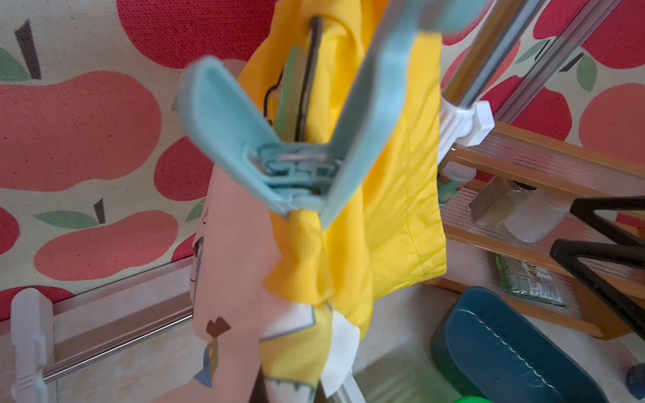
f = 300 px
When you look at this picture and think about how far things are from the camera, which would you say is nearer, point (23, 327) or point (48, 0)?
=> Point (48, 0)
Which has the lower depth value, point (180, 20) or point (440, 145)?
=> Point (440, 145)
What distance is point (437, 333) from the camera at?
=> About 54.2 centimeters
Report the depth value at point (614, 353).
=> About 66.4 centimeters
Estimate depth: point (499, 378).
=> About 55.5 centimeters
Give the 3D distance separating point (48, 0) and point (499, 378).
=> About 74.0 centimeters
